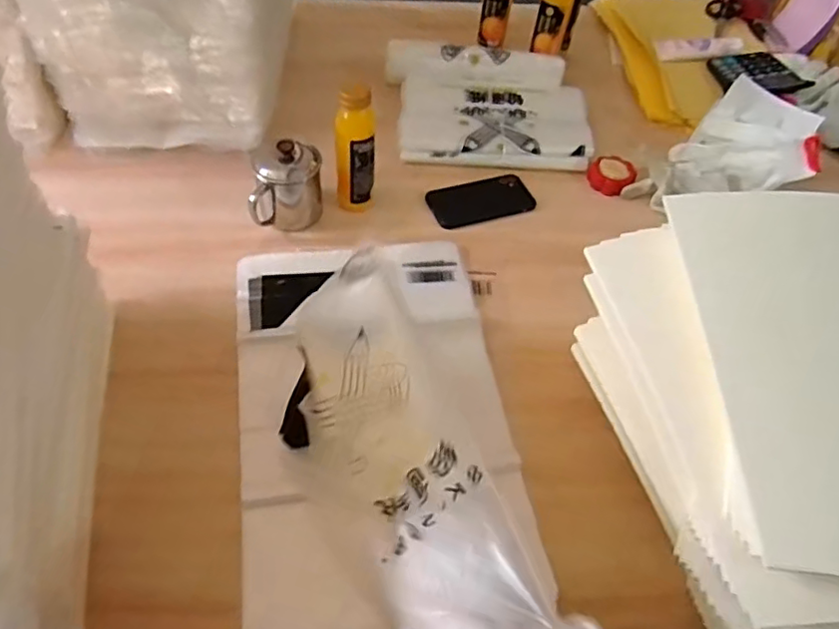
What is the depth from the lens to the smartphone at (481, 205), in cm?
88.1
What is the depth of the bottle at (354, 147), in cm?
79.3
